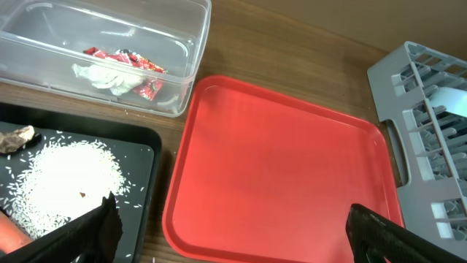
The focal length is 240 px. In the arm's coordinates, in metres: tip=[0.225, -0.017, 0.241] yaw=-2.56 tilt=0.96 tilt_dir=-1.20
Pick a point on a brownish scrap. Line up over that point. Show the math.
Brownish scrap: at (15, 139)
Spot straight below the gripper: (177, 241)
Offset right in the picture ≈ -0.215 m
Offset up in the picture ≈ 0.110 m
Picture right, in the arm's axes = (cos(yaw), sin(yaw)) = (cos(-2.56), sin(-2.56)) = (-0.836, -0.549)
Picture up, in the arm's axes = (-sin(yaw), cos(yaw)) = (0.549, -0.836)
Move = offset right × picture right + offset up × picture up = -0.215 × (-0.836, -0.549) + 0.110 × (0.549, -0.836) = (0.240, 0.026) m
Goal = tip + move = (0.225, -0.017) + (0.240, 0.026) = (0.465, 0.009) m
Length of the move = √(0.240² + 0.026²) = 0.241 m
Lined up to begin with (within 0.02 m)? 0.241 ≥ 0.02, so no
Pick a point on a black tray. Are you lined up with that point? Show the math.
Black tray: at (146, 158)
Spot straight below the gripper: (177, 241)
Offset right in the picture ≈ -0.058 m
Offset up in the picture ≈ 0.110 m
Picture right, in the arm's axes = (cos(yaw), sin(yaw)) = (cos(-2.56), sin(-2.56)) = (-0.836, -0.549)
Picture up, in the arm's axes = (-sin(yaw), cos(yaw)) = (0.549, -0.836)
Move = offset right × picture right + offset up × picture up = -0.058 × (-0.836, -0.549) + 0.110 × (0.549, -0.836) = (0.109, -0.060) m
Goal = tip + move = (0.225, -0.017) + (0.109, -0.060) = (0.334, -0.077) m
Length of the move = √(0.109² + (-0.060)²) = 0.124 m
Lined up (within 0.02 m)? 0.124 ≥ 0.02, so no
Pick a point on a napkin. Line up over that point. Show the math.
Napkin: at (102, 73)
Spot straight below the gripper: (177, 241)
Offset right in the picture ≈ -0.130 m
Offset up in the picture ≈ 0.204 m
Picture right, in the arm's axes = (cos(yaw), sin(yaw)) = (cos(-2.56), sin(-2.56)) = (-0.836, -0.549)
Picture up, in the arm's axes = (-sin(yaw), cos(yaw)) = (0.549, -0.836)
Move = offset right × picture right + offset up × picture up = -0.130 × (-0.836, -0.549) + 0.204 × (0.549, -0.836) = (0.221, -0.099) m
Goal = tip + move = (0.225, -0.017) + (0.221, -0.099) = (0.446, -0.116) m
Length of the move = √(0.221² + (-0.099)²) = 0.242 m
Lined up to begin with (within 0.02 m)? 0.242 ≥ 0.02, so no
